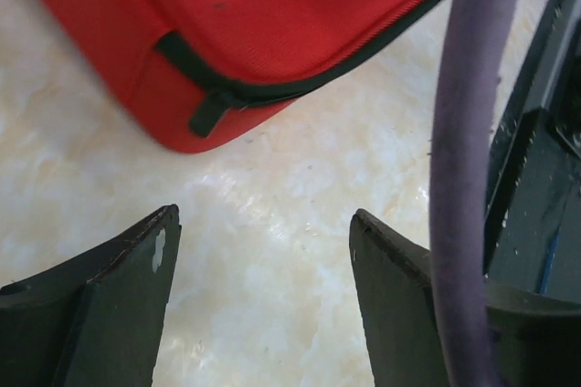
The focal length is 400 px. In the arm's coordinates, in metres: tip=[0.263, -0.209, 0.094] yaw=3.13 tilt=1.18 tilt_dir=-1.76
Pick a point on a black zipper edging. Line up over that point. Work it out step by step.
Black zipper edging: pixel (230, 94)
Spot straight below the gripper: (202, 238)
Error right in the image ≈ -0.017 m, after correcting for the viewing angle (in raw pixels, the point is right of the landing spot)
Error up in the image ≈ 0.044 m
Image right, in the arm's axes = (cos(yaw), sin(yaw)) = (cos(3.13), sin(3.13)) = (-1.000, 0.012)
Image up, in the arm's axes = (-sin(yaw), cos(yaw)) = (-0.012, -1.000)
Move = error right × image right + error up × image up = -0.017 × (-1.000, 0.012) + 0.044 × (-0.012, -1.000) = (0.016, -0.044) m
Target = tip + move = (0.263, -0.209) + (0.016, -0.044) = (0.279, -0.253) m
Distance to move = √(0.016² + (-0.044)²) = 0.047 m
Lined up before moving (within 0.02 m)? 0.047 ≥ 0.02, so no
